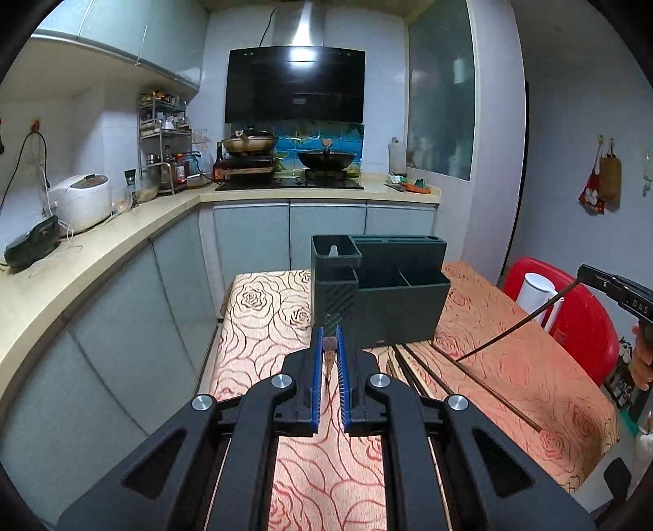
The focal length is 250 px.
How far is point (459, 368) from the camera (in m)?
0.336
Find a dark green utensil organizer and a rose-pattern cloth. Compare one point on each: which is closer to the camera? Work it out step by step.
Dark green utensil organizer: at (388, 302), depth ≈ 34.3 cm
Rose-pattern cloth: at (261, 311), depth ≈ 46.5 cm
Compare the depths: 34.3 < 46.5
Closer: dark green utensil organizer
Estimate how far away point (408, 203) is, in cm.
116.9
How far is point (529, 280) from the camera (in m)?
0.661
